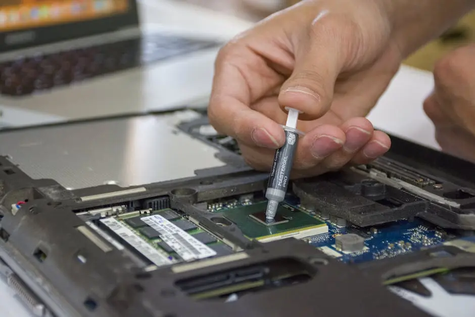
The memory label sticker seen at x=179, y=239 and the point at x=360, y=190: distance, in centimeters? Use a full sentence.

distance from the memory label sticker seen at x=179, y=239 to the point at x=360, y=190 is roughly 9.2 cm

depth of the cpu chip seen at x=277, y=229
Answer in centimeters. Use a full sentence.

Seen from the camera, the cpu chip seen at x=277, y=229 lies at a depth of 42.1 cm.

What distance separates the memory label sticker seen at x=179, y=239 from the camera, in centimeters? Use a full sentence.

The memory label sticker seen at x=179, y=239 has a depth from the camera of 40.5 cm.

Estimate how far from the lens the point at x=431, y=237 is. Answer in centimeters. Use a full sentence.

In camera coordinates, the point at x=431, y=237 has a depth of 42.1 cm.

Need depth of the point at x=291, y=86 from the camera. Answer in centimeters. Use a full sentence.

In camera coordinates, the point at x=291, y=86 has a depth of 45.8 cm.

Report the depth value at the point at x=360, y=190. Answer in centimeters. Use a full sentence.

The camera sees the point at x=360, y=190 at a depth of 45.6 cm.

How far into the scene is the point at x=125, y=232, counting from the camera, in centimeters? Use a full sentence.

Along the camera's viewing axis, the point at x=125, y=232 is 41.0 cm out.

